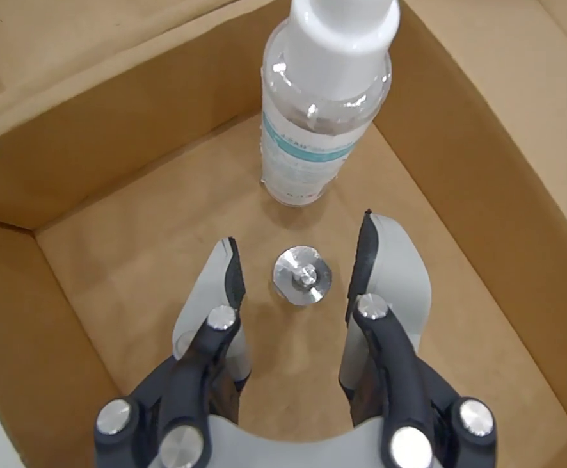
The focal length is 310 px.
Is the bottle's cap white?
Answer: Yes, it's white
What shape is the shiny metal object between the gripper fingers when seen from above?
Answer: It is a round disc with a small raised part in the middle.
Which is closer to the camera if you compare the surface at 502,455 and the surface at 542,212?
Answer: The surface at 542,212
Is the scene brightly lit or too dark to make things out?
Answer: Brightly lit
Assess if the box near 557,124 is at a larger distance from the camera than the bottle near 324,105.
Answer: Yes
